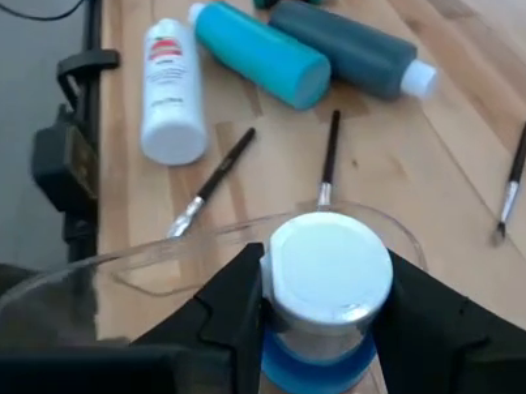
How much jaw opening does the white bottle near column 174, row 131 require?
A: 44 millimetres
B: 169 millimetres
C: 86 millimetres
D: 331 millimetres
A
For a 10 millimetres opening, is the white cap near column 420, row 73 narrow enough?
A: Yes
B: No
B
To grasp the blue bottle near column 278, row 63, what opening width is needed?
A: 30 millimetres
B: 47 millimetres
B
